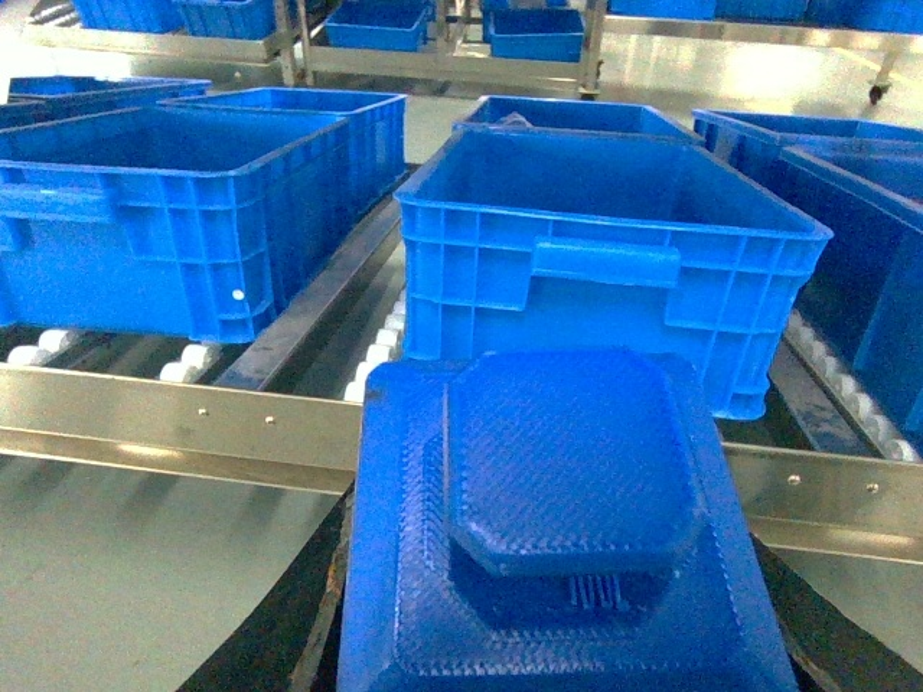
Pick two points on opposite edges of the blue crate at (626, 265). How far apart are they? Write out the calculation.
Actual size ≈ 29.5 cm
Edge pixels: (403, 223), (794, 297)
Size in the image = √((794 − 403)² + (297 − 223)²) = 398 px
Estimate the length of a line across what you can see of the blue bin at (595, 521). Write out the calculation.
Actual size ≈ 4.6 cm
Edge pixels: (354, 521), (744, 521)
Size in the image = 744 − 354 = 390 px
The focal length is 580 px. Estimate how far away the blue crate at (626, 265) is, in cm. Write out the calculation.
Depth = focal length × actual size ÷ size in the image = 580 × 29.5 ÷ 398 = 43.0 cm
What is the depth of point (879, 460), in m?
0.428
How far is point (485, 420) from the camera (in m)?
0.068
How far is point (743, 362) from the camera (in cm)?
46.2
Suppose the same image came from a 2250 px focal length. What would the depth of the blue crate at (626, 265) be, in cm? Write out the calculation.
Depth = focal length × actual size ÷ size in the image = 2250 × 29.5 ÷ 398 = 166.8 cm
